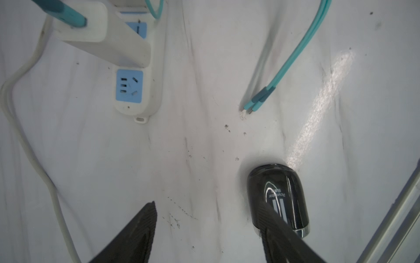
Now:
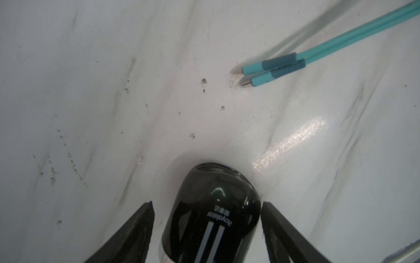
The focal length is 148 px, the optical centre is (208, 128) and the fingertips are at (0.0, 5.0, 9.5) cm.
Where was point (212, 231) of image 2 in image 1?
[278, 204]
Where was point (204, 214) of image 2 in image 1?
[268, 197]
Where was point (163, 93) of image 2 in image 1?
[209, 145]
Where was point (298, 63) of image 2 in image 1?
[270, 90]
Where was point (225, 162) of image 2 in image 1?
[264, 162]
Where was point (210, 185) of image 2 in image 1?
[262, 180]
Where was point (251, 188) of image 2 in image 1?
[287, 169]
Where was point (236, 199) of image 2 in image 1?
[280, 180]
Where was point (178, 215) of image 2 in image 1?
[255, 206]
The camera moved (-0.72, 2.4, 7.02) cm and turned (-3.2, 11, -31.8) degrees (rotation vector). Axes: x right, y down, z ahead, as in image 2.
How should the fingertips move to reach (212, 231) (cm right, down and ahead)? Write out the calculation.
Same point in image 1: (278, 204)
Lens distortion: small
Without the rotation = (278, 204) rotated by (3.2, -11, 31.8) degrees = (202, 207)
Disparity in y = 207 - 231 = -24 px
Pixels from centre = 207 - 128 = 79 px
Depth = (focal length · move down - pixels from centre · move ahead) / disparity = (148 · 2.4 - 79 · 7.02) / (-24) = (355.2 - 554.58) / (-24) = -199.38 / (-24) = 8.3 cm
Right of the camera ≈ 0.3 cm
Down from the camera ≈ 5.5 cm
From the fingertips = (right, down, depth) - fingertips = (0.3, 5.5, 8.3) - (0.0, 5.0, 9.5) = (0.3, 0.5, -1.2) cm
If I closed now, would that point be between the fingertips? yes
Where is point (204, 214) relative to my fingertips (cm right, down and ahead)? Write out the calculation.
Same point in image 1: (268, 197)
Lens distortion: small
Without the rotation = (268, 197) rotated by (3.2, -11, 31.8) degrees = (198, 198)
Disparity in y = 198 - 214 = -16 px
Pixels from centre = 198 - 128 = 70 px
Depth = (focal length · move down - pixels from centre · move ahead) / disparity = (148 · 2.4 - 70 · 7.02) / (-16) = (355.2 - 491.4) / (-16) = -136.2 / (-16) = 8.5 cm
Right of the camera ≈ -0.2 cm
Down from the camera ≈ 4.7 cm
From the fingertips = (right, down, depth) - fingertips = (-0.2, 4.7, 8.5) - (0.0, 5.0, 9.5) = (-0.2, -0.3, -1.0) cm
If I closed now, would that point be between the fingertips? yes
